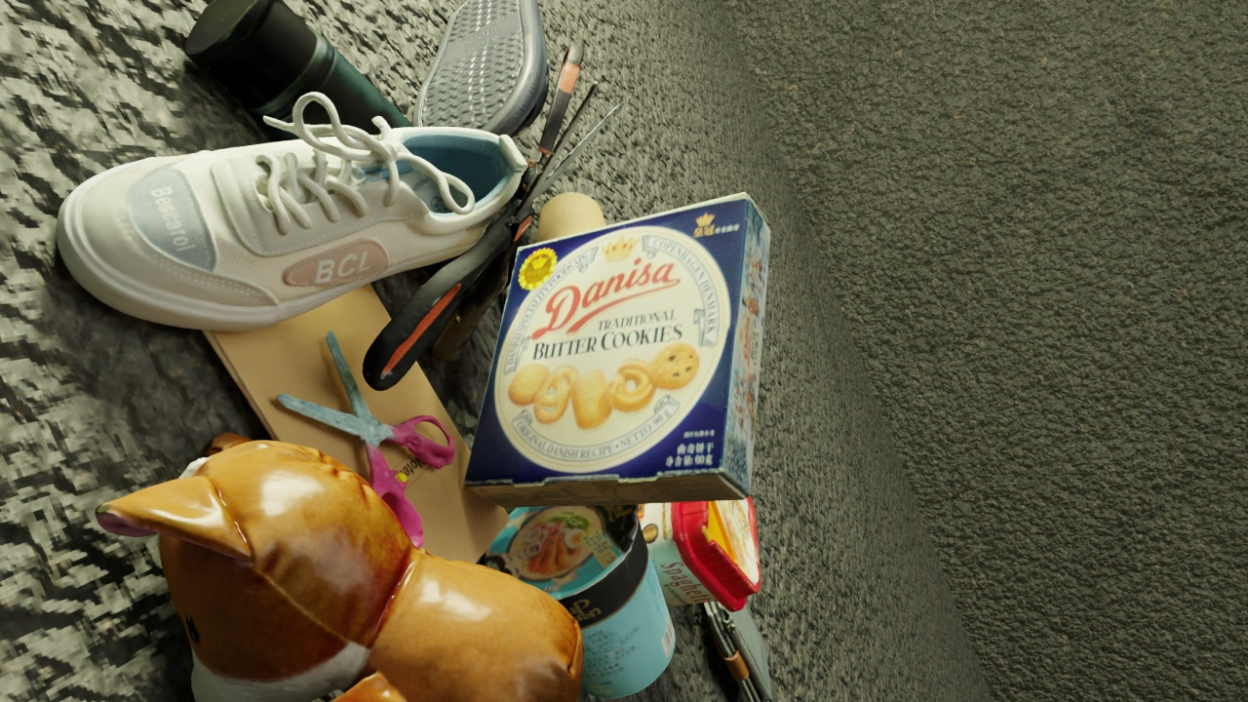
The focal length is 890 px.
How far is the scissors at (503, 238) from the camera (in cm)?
52.7
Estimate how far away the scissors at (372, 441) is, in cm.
49.7
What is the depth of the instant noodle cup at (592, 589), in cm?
60.4
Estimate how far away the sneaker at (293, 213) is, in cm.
45.2
